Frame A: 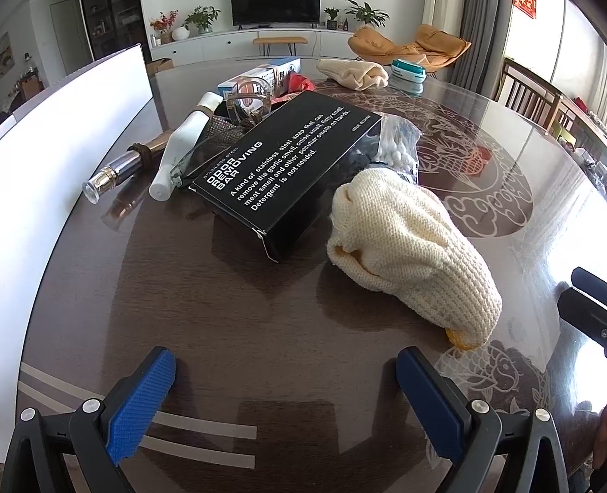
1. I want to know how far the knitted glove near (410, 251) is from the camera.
around 3.9 inches
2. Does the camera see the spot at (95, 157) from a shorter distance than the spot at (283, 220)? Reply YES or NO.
NO
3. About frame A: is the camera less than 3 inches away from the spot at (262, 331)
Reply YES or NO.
NO
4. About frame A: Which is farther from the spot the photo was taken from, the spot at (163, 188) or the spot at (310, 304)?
the spot at (163, 188)
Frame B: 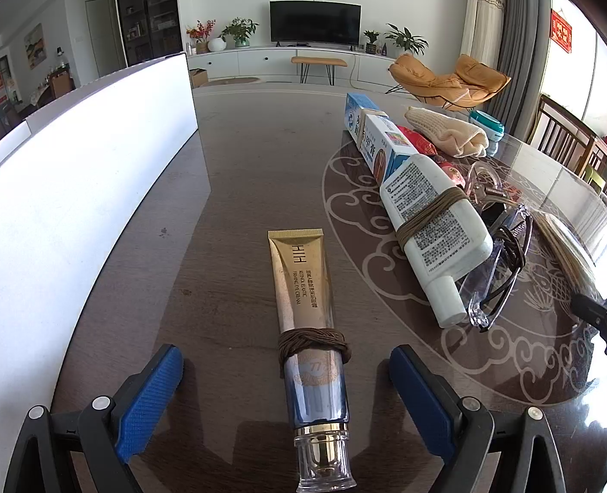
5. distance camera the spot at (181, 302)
around 5.2 inches
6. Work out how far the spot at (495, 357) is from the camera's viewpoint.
around 4.5 inches
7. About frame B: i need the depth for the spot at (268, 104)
around 13.7 inches
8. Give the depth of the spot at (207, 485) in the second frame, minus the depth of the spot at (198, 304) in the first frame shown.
-2.2 inches
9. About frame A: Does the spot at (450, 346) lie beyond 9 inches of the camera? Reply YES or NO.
NO
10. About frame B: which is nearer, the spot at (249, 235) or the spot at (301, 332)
the spot at (301, 332)
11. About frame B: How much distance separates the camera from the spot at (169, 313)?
around 5.0 inches
